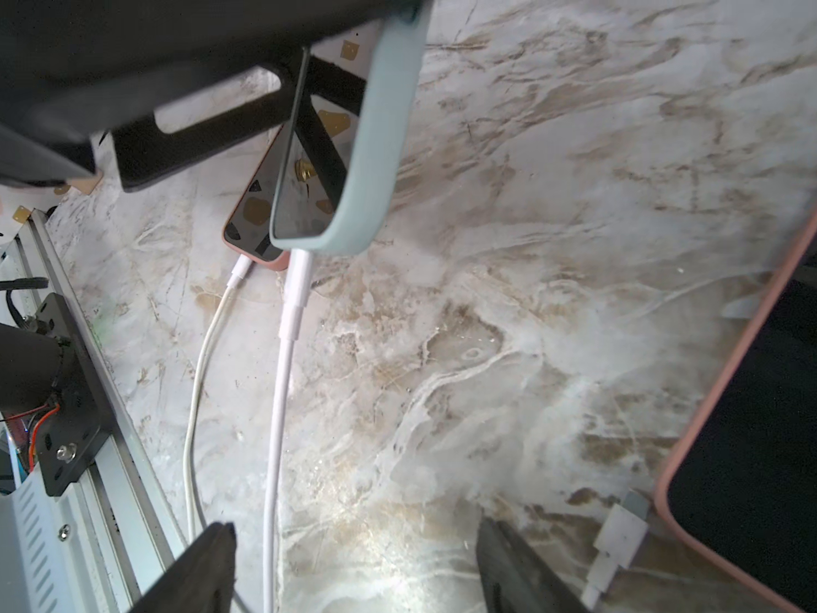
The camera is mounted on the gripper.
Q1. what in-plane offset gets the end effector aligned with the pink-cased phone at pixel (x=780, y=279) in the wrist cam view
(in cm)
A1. Right 14.0 cm / up 4.6 cm

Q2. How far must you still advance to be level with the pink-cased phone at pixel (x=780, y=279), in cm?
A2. 5.6 cm

